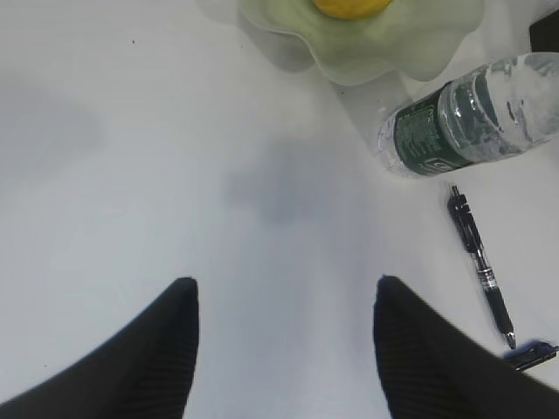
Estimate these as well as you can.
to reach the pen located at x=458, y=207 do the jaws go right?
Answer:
yes
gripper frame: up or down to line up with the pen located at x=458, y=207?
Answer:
Shift down.
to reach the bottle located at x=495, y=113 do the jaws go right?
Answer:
yes
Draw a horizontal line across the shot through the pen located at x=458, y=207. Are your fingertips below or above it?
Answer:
The fingertips appear below the pen located at x=458, y=207 in the shot.
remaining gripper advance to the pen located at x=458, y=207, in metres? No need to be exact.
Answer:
0.24 m along the approach axis.
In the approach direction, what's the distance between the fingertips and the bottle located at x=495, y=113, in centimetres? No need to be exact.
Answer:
15 cm forward.
